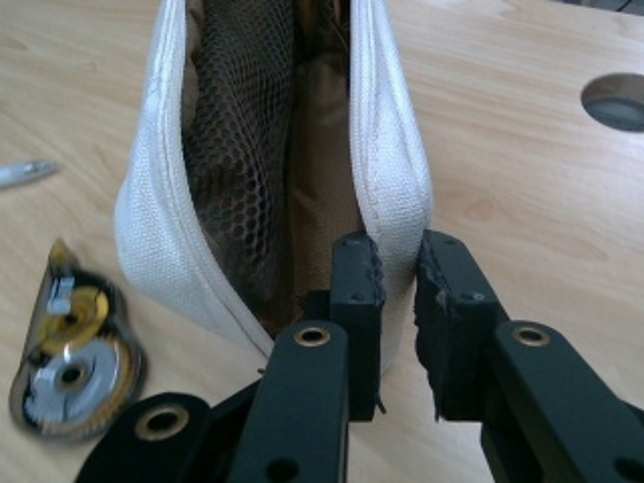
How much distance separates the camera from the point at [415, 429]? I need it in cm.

15.8 cm

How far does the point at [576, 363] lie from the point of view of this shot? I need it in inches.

2.4 in

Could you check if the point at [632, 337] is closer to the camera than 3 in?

no

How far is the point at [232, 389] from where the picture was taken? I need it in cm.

18.1 cm

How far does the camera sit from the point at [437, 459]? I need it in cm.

15.1 cm

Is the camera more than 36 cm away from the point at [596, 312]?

no

